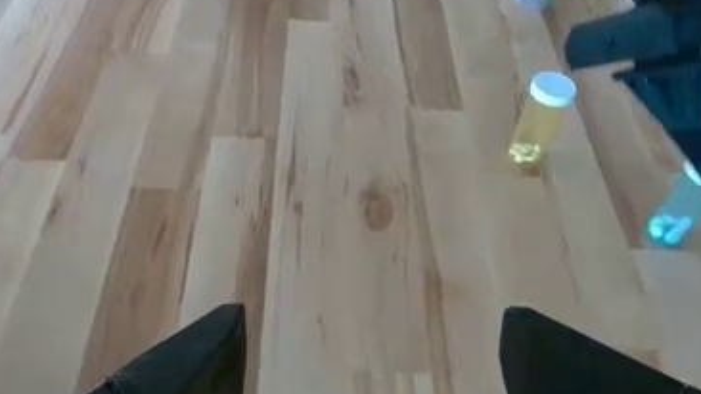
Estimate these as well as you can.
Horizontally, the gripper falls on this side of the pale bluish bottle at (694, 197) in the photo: left
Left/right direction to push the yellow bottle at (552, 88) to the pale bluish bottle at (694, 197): right.
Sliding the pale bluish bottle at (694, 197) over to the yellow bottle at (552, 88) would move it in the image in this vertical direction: up.
